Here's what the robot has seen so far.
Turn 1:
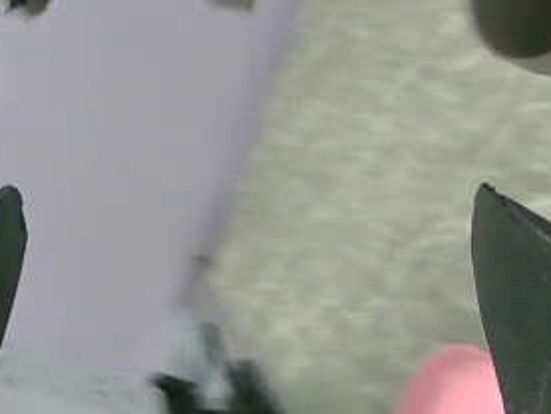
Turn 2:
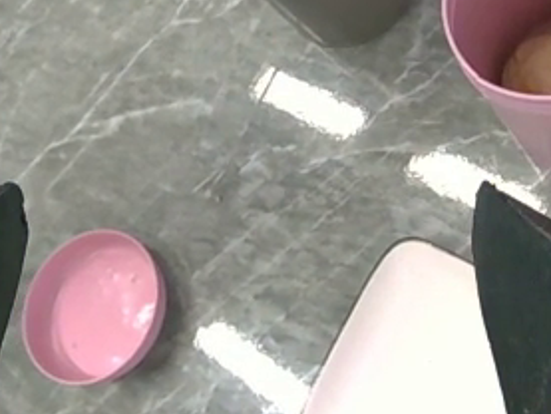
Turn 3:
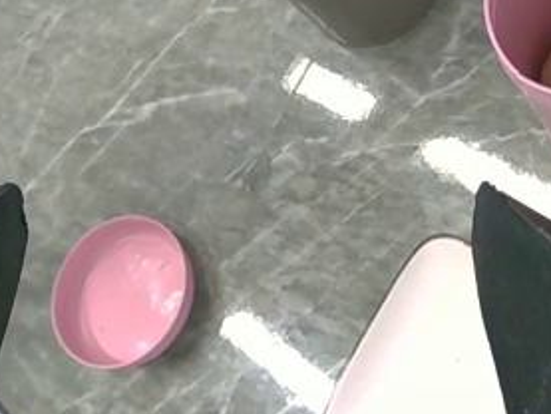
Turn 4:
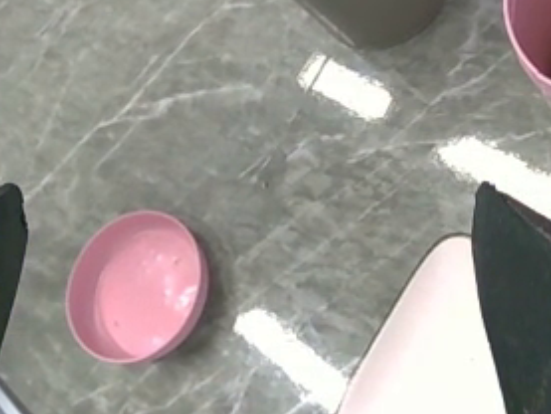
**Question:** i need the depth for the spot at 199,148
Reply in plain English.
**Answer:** From the viewpoint of this photo, the spot at 199,148 is 60.8 cm away.

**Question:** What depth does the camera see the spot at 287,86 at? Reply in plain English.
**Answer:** The spot at 287,86 has a depth from the camera of 58.0 cm.

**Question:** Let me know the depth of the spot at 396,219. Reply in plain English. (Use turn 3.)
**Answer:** The spot at 396,219 lies at roughly 52.0 cm from the camera.

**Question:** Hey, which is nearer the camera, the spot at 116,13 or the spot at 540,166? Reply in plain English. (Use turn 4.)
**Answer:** Of the spot at 116,13 and the spot at 540,166, the lower depth value goes to the spot at 540,166.

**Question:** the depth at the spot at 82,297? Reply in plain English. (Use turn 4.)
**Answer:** The spot at 82,297 has a depth from the camera of 60.1 cm.

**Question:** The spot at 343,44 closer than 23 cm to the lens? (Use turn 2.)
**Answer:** no

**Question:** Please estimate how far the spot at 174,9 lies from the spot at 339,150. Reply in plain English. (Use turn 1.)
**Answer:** Straight-line distance, the spot at 174,9 to the spot at 339,150: 26.4 cm.

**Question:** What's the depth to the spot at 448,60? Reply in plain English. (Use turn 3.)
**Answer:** Relative to the camera, the spot at 448,60 sits at a depth of 52.1 cm.

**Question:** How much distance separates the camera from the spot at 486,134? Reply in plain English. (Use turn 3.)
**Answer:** From where the picture was taken, the spot at 486,134 is about 50.1 cm away.

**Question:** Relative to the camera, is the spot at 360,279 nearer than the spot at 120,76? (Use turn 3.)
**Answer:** yes

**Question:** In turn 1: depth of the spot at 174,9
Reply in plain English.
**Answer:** The spot at 174,9 has a depth from the camera of 87.4 cm.

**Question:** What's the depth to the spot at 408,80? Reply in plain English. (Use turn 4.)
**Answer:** From the lens, the spot at 408,80 is about 53.5 cm away.

